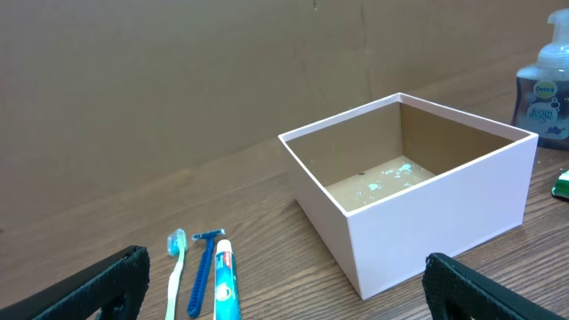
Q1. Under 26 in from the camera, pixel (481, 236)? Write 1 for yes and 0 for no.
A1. 1

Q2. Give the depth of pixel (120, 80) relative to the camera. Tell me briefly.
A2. I'd say 20.1 in.

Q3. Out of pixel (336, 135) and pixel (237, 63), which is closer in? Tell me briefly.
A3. The closer one is pixel (336, 135).

